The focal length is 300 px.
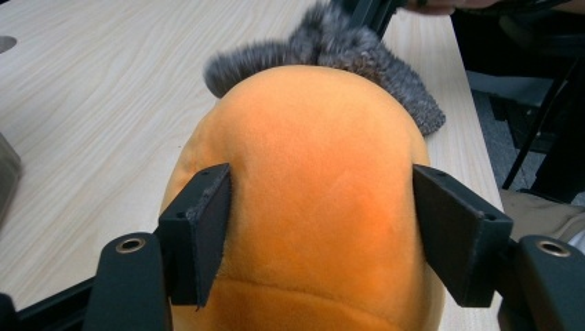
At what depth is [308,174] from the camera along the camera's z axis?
8.7cm

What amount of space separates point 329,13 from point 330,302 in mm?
125

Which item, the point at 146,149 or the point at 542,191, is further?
the point at 542,191

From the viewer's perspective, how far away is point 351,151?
89 millimetres

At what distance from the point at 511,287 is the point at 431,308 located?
0.029 meters

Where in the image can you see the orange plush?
(324,166)

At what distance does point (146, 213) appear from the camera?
0.642ft

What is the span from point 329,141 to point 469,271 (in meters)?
0.048

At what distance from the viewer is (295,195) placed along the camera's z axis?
0.087m

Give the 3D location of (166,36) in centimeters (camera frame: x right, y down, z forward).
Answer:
(-14.8, -15.2, 35.1)

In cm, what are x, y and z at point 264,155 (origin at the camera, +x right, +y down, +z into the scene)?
(-0.8, -0.3, 9.1)

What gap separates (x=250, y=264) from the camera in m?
0.086

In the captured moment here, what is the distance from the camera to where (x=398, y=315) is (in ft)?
0.257

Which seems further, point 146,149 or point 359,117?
point 146,149

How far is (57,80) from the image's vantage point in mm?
290

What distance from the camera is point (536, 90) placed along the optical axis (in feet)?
4.069

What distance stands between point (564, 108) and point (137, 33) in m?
1.398

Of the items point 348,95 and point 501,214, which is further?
point 348,95
